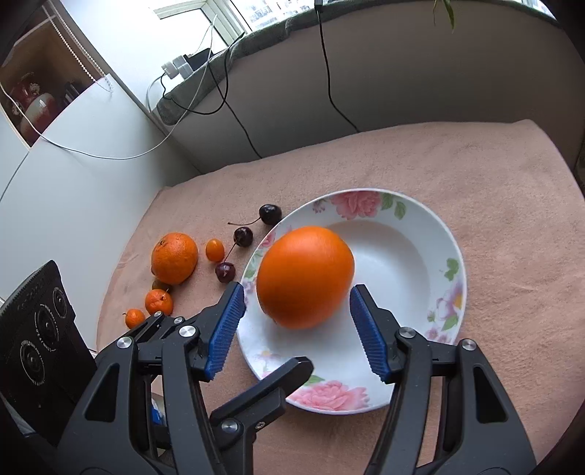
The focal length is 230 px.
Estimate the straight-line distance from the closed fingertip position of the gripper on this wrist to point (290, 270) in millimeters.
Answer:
14

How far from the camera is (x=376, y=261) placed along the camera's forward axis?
0.179 m

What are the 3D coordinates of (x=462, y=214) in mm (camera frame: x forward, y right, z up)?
(163, 152, 15)

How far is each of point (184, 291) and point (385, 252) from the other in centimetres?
25.5

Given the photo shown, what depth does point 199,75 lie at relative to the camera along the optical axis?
0.375m

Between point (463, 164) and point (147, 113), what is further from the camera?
point (147, 113)

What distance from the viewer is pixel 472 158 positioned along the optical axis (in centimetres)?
18.3

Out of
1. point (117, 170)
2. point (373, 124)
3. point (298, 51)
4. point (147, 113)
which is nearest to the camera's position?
point (298, 51)

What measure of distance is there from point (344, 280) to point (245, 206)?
212 millimetres

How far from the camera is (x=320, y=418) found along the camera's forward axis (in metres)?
0.125

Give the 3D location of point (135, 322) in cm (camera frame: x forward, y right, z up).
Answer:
(26.6, -25.0, -14.3)

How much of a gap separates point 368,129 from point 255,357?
0.433 metres

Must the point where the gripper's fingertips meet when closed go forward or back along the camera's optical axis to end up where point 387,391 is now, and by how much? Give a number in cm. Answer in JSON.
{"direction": "back", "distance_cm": 2.9}

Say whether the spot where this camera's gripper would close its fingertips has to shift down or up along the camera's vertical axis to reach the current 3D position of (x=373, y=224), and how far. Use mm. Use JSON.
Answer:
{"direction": "up", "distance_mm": 42}

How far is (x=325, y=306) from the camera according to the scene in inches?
5.43

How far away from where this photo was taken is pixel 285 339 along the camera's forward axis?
167mm

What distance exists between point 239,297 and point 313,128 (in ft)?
1.374

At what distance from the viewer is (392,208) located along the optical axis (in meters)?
0.175

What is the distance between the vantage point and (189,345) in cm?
6.7

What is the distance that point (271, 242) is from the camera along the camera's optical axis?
21.3 centimetres

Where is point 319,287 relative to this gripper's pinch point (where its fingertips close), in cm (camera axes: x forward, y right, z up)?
(0.3, 1.4, 0.3)

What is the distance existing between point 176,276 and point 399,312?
0.261 m

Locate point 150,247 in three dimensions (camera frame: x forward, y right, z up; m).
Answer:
(0.399, -0.301, -0.035)

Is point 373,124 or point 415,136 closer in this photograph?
point 415,136

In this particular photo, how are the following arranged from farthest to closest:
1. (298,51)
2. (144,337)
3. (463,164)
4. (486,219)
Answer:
1. (298,51)
2. (463,164)
3. (486,219)
4. (144,337)

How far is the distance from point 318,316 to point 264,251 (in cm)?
9.1

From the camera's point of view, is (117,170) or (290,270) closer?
(290,270)
